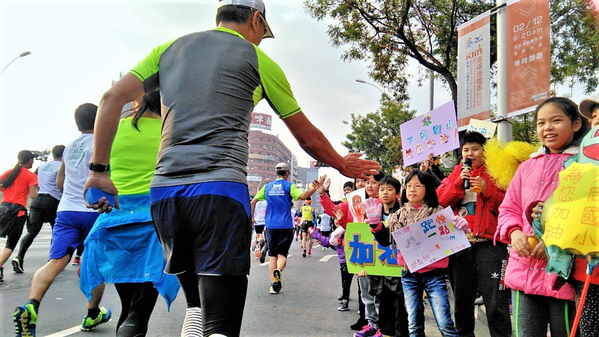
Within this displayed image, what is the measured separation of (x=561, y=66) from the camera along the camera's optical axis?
12.5 m

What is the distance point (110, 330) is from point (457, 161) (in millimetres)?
3978

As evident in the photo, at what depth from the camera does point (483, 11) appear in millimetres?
13055

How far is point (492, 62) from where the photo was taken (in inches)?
512

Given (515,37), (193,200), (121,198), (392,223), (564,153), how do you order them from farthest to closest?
1. (515,37)
2. (392,223)
3. (121,198)
4. (564,153)
5. (193,200)

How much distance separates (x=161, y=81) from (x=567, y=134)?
1.99 meters

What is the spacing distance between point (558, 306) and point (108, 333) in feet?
11.6

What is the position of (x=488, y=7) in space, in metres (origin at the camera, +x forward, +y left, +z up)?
(13.41, -5.24, 4.48)

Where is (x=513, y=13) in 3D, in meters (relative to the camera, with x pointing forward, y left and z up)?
(6.25, -2.78, 2.00)

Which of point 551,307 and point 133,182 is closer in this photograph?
point 551,307

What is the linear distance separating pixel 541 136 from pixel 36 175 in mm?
7085

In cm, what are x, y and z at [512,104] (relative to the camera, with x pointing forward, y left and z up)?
(607, -268, 81)

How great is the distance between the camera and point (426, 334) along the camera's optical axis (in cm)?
478

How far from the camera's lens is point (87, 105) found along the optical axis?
408 cm

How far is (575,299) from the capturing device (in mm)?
2242

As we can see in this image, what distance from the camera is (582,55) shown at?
403 inches

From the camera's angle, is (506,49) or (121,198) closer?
(121,198)

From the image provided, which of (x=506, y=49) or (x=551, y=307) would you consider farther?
(x=506, y=49)

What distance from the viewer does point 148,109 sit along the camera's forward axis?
9.87 ft

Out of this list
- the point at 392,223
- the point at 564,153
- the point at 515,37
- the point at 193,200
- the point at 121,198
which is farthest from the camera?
the point at 515,37

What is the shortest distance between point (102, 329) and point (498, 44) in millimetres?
5885

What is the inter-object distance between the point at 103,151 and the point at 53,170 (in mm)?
5285

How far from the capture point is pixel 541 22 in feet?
18.9
